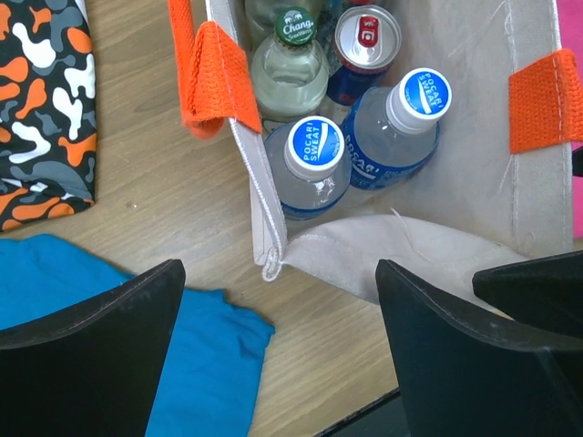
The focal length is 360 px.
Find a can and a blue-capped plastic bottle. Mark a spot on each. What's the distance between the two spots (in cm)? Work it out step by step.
Can: pixel (367, 35), depth: about 27.0 cm
Blue-capped plastic bottle: pixel (392, 127), depth: about 21.0 cm
Offset in the image plane: about 8.6 cm
Depth offset = 27.0 - 21.0 = 6.0 cm
Distance = sqrt(offset in the image plane^2 + depth offset^2) = sqrt(8.6^2 + 6.0^2) = 10.5 cm
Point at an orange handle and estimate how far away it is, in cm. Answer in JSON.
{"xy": [215, 90], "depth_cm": 13.3}
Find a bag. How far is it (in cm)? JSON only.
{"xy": [488, 205], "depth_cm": 19.2}
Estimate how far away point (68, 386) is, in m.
0.074
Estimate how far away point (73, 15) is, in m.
0.368
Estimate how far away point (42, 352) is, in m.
0.066
